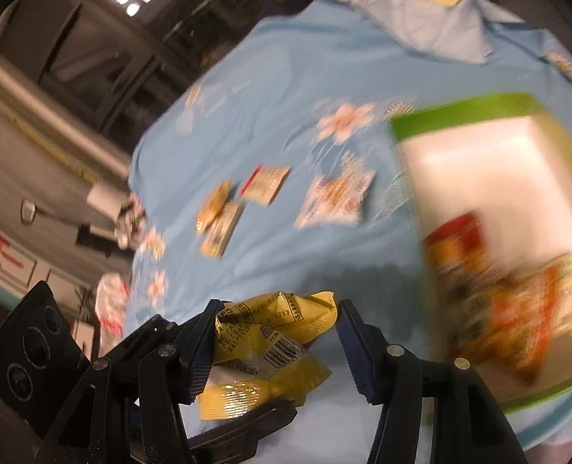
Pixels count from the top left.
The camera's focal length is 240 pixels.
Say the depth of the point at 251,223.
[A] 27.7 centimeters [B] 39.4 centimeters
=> [B] 39.4 centimeters
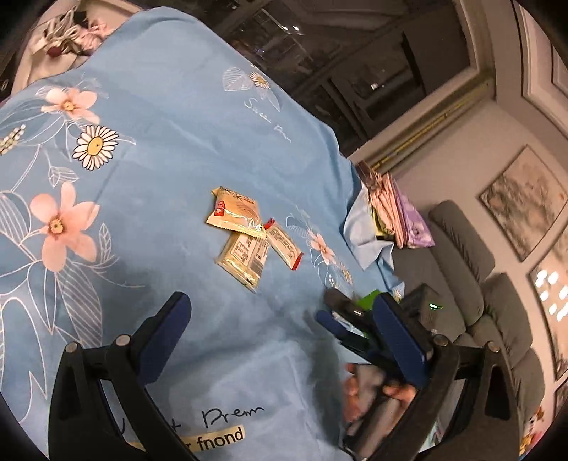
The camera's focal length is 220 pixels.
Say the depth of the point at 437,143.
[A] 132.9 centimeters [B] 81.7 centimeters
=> [A] 132.9 centimeters
